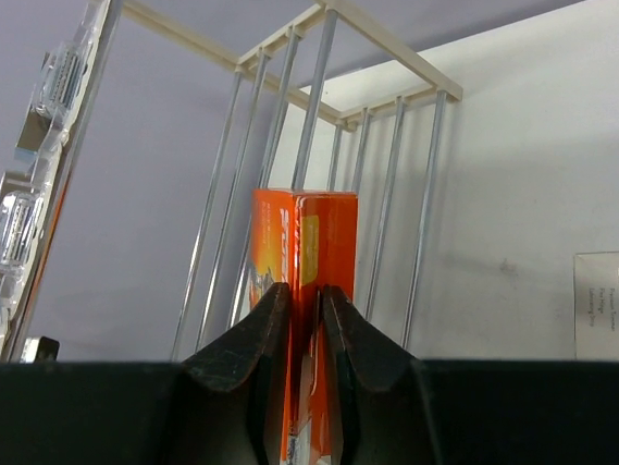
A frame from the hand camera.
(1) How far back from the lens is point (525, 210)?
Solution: It's about 38.2 cm away.
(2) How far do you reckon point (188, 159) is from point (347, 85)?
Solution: ~29.8 cm
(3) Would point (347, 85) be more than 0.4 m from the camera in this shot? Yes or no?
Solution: Yes
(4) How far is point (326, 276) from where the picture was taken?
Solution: The depth is 14.2 cm.
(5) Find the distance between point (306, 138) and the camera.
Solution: Somewhere near 34.9 cm.
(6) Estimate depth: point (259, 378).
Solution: The depth is 7.1 cm.
